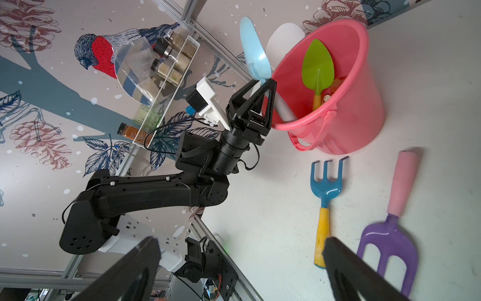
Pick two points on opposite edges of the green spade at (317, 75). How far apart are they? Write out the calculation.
True size ~ 6.9 cm
Endpoints: (302, 75), (334, 75)
Size in pixels = 334 - 302 = 32 px
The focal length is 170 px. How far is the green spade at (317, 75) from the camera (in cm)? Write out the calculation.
Depth = focal length * true size / size in pixels = 170 * 6.9 / 32 = 36.7 cm
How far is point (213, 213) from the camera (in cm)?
70.5
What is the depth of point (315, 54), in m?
0.367
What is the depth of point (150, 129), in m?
0.636
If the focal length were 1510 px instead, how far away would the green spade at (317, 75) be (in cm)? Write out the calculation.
Depth = focal length * true size / size in pixels = 1510 * 6.9 / 32 = 325.6 cm
